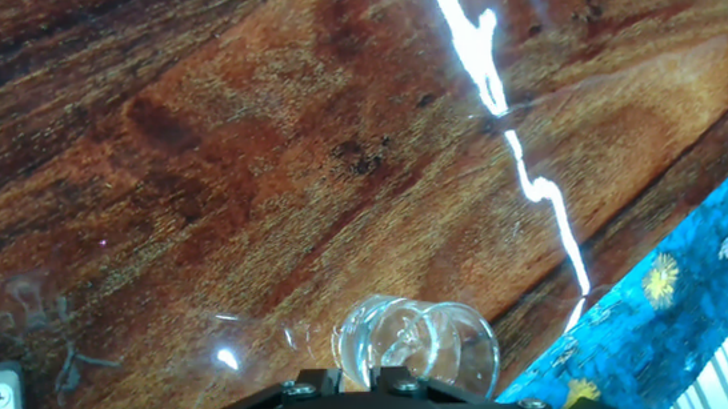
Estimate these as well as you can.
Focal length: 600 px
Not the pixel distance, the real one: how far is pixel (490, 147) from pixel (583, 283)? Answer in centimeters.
approx. 17.7 centimeters
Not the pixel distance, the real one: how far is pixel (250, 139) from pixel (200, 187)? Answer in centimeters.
approx. 5.5 centimeters
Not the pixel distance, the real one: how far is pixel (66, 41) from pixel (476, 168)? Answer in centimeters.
approx. 35.6 centimeters
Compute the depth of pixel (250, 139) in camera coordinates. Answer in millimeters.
approx. 477 millimeters
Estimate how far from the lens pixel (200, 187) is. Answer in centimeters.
approx. 45.8 centimeters
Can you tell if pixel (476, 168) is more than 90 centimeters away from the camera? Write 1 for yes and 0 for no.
0
